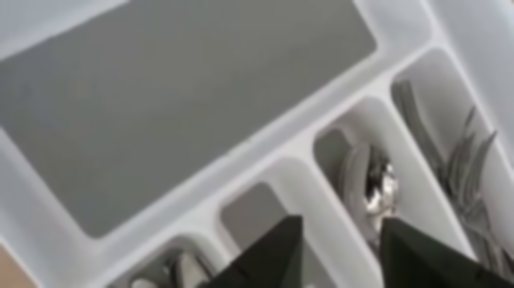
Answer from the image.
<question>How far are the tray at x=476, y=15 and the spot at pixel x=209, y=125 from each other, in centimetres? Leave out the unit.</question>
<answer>19.7</answer>
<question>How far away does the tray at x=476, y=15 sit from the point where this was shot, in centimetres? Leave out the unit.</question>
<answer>26.7</answer>
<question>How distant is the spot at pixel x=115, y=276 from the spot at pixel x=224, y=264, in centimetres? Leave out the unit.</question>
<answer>4.5</answer>
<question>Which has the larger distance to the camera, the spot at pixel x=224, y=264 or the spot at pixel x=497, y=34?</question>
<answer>spot at pixel x=497, y=34</answer>
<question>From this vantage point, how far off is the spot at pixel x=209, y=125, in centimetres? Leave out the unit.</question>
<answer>22.6</answer>
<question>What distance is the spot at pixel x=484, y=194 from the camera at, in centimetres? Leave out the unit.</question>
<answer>25.6</answer>
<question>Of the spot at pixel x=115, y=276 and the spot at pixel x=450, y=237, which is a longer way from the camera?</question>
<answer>spot at pixel x=450, y=237</answer>
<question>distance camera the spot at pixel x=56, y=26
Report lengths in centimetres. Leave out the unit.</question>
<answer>20.7</answer>
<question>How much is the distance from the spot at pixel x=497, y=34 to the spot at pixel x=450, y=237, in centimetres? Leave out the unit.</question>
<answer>14.3</answer>
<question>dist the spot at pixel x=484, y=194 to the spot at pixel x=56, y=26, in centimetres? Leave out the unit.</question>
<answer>27.1</answer>
